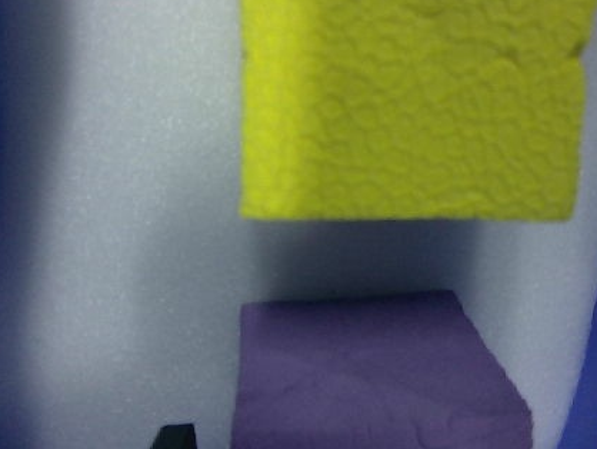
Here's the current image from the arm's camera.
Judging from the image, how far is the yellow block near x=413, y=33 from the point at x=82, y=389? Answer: approximately 13.3 centimetres
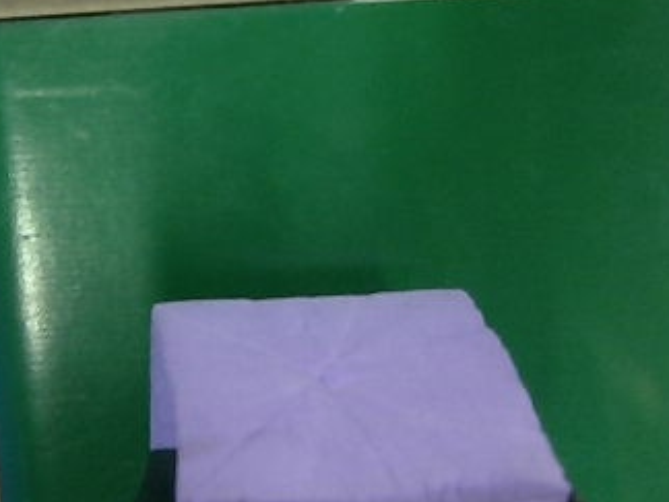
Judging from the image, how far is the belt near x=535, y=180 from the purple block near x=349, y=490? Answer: approximately 8.6 centimetres
